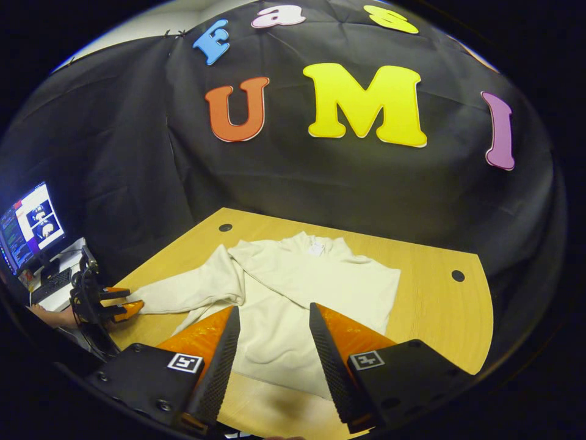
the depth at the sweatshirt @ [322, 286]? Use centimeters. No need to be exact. 43
